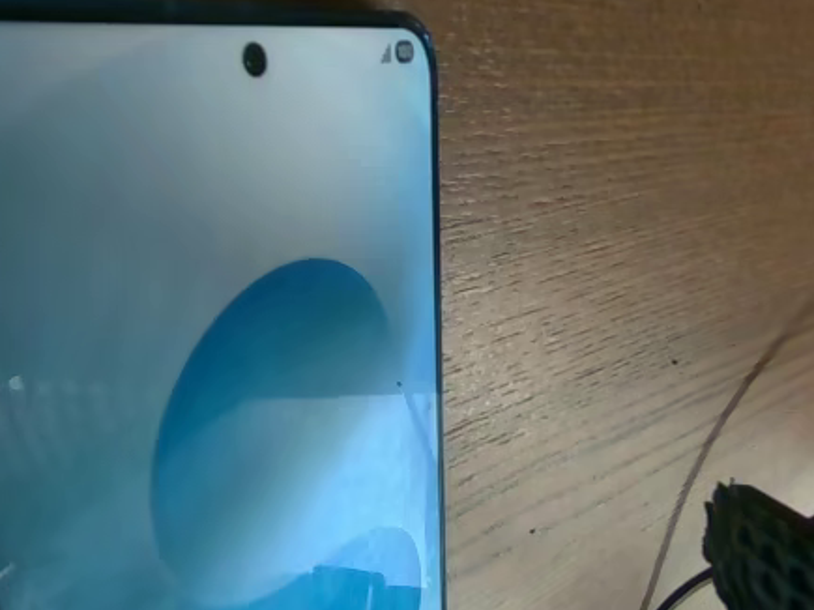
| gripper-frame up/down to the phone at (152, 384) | Up by 2.9 cm |
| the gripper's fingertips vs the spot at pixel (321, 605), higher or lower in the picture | Higher |
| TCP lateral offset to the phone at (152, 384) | Left by 3.7 cm |
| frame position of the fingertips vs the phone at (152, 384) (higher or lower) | Lower |
